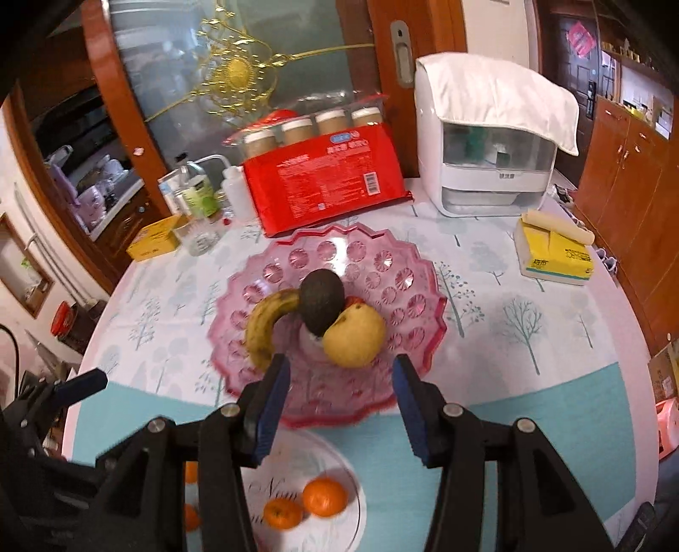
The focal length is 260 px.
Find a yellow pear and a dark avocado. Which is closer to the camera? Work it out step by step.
Yellow pear: at (357, 336), depth ≈ 26.0 cm
Dark avocado: at (322, 302), depth ≈ 30.0 cm
Comparison: 26.0 < 30.0
Closer: yellow pear
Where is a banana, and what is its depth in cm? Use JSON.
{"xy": [265, 327], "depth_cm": 29.5}
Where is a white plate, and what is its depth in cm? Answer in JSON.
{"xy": [335, 476], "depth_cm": 22.6}
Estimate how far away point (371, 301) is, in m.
0.347
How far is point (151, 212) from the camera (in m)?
1.338
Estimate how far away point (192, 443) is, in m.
0.060
